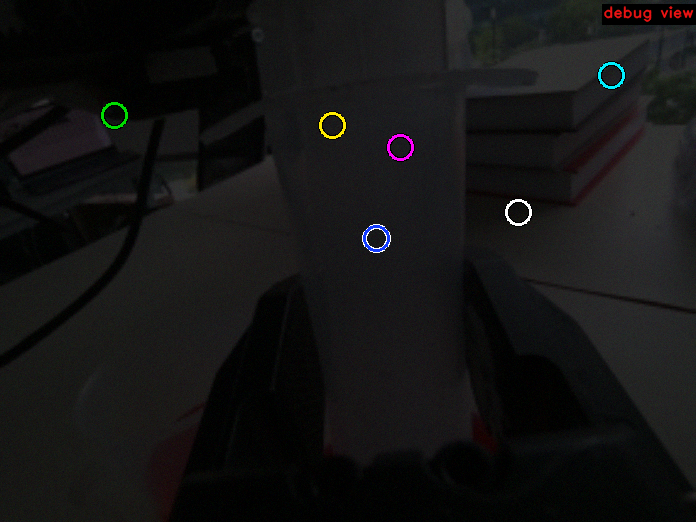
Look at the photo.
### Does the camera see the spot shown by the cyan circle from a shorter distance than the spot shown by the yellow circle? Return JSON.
{"result": false}

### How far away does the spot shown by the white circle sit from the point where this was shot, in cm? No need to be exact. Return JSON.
{"result_cm": 39}

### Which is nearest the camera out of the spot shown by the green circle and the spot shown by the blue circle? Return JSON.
{"result": "spot shown by the blue circle"}

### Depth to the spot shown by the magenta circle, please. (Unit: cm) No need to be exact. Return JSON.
{"result_cm": 7}

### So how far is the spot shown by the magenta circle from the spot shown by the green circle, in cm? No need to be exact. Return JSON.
{"result_cm": 8}

